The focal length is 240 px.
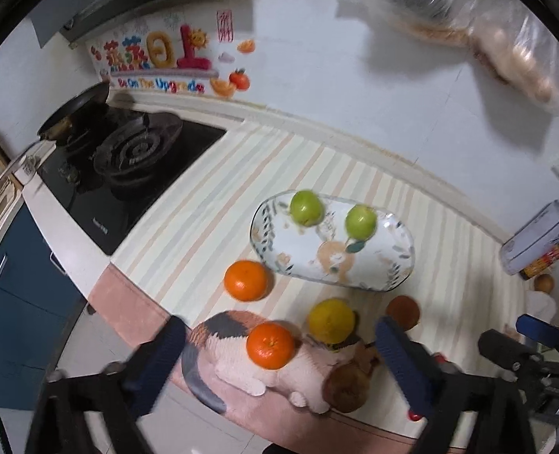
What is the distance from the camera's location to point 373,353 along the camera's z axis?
0.982 ft

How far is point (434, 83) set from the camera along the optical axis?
0.959ft

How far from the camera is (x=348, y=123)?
18.22 inches

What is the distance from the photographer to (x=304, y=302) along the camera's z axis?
342mm

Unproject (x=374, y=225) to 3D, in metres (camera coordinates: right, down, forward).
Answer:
(0.148, -0.005, 0.355)

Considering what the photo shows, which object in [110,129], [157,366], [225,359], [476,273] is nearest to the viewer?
[157,366]

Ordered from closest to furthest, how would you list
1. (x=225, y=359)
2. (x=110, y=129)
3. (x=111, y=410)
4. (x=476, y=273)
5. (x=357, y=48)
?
1. (x=111, y=410)
2. (x=225, y=359)
3. (x=357, y=48)
4. (x=476, y=273)
5. (x=110, y=129)

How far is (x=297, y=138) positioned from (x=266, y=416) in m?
0.550

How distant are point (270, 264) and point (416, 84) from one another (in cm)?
39.8

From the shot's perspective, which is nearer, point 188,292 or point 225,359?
point 225,359

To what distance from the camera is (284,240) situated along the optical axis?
388mm

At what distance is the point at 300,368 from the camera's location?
29.1 cm

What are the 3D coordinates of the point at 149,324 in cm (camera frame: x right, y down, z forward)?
(-20.5, 14.9, 31.4)

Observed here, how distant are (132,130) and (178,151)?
7.03 inches

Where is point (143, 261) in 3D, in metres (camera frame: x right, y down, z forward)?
(-0.237, 0.056, 0.370)

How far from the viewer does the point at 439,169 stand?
0.416 m

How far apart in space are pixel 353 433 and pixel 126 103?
3.765 feet

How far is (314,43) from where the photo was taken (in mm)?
348

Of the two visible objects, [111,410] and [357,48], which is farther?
[357,48]

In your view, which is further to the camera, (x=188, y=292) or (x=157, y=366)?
(x=188, y=292)

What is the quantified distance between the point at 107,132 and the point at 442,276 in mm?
986

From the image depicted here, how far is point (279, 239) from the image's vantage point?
0.389m

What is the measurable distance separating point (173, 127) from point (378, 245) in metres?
0.504
